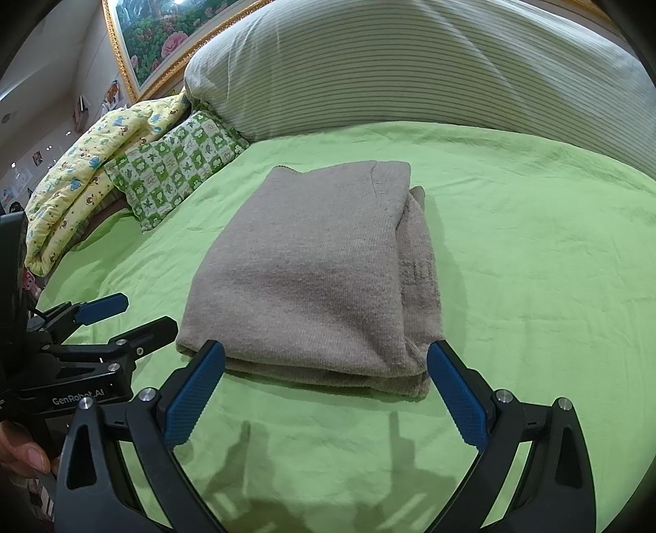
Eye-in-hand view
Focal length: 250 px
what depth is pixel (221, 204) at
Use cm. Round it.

approximately 42 centimeters

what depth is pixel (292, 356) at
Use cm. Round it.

approximately 16 centimeters

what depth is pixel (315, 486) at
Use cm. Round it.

approximately 12 centimeters

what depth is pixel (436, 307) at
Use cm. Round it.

approximately 16 centimeters

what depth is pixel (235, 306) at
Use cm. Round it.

approximately 19 centimeters

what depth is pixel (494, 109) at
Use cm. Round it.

approximately 29 centimeters

